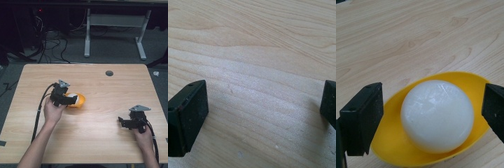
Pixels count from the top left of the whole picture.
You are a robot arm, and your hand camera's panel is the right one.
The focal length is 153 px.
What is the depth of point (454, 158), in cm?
16.8
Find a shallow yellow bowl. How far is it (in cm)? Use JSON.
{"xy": [465, 81], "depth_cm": 16.2}
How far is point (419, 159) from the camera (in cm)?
13.1
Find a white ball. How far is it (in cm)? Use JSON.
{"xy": [437, 115], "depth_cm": 12.6}
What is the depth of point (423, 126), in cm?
12.3
